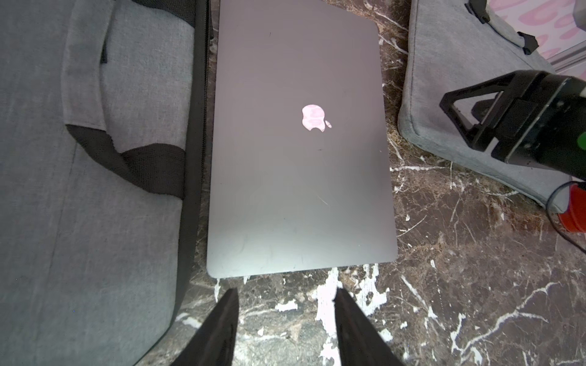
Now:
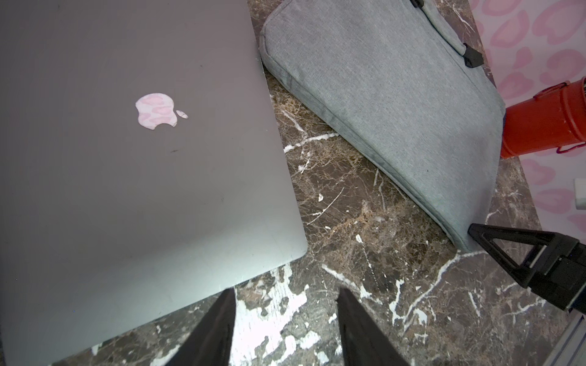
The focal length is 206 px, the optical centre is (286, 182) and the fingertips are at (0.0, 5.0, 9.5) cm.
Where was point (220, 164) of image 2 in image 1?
[346, 168]
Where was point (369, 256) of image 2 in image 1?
[439, 282]
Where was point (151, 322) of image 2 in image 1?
[280, 274]
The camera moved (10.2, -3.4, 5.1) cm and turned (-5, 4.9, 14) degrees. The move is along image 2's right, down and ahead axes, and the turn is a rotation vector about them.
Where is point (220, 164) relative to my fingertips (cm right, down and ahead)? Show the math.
Same point in image 1: (346, 168)
Lens distortion: small
With the camera's turn undone = (346, 168) rotated by (5, -4.9, -14) degrees = (321, 138)
Parallax in x = 321 - 220 = 101 px
Pixels from centre = 321 - 286 = 35 px
Depth = (focal length * move right - pixels from centre * move ahead) / parallax = (206 * 10.2 - 35 * 5.1) / 101 = (2101.2 - 178.5) / 101 = 1922.7 / 101 = 19.0 cm
Right of the camera = (x - centre x) * depth / focal length = (220 - 286) * 19.0 / 206 = -6.1 cm
Down from the camera = (y - centre y) * depth / focal length = (164 - 182) * 19.0 / 206 = -1.7 cm
From the fingertips = (right, down, depth) - fingertips = (-6.1, -1.7, 19.0) - (0.0, 5.0, 9.5) = (-6.1, -6.7, 9.5) cm
Is that point where the fingertips would close? no
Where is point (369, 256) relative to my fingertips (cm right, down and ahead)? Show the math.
Same point in image 1: (439, 282)
Lens distortion: small
With the camera's turn undone = (439, 282) rotated by (5, -4.9, -14) degrees = (425, 222)
Parallax in x = 425 - 369 = 56 px
Pixels from centre = 425 - 286 = 139 px
Depth = (focal length * move right - pixels from centre * move ahead) / parallax = (206 * 10.2 - 139 * 5.1) / 56 = (2101.2 - 708.9) / 56 = 1392.3 / 56 = 24.9 cm
Right of the camera ≈ 10.0 cm
Down from the camera ≈ 8.4 cm
From the fingertips = (right, down, depth) - fingertips = (10.0, 8.4, 24.9) - (0.0, 5.0, 9.5) = (10.0, 3.4, 15.4) cm
Is that point where the fingertips would close? no
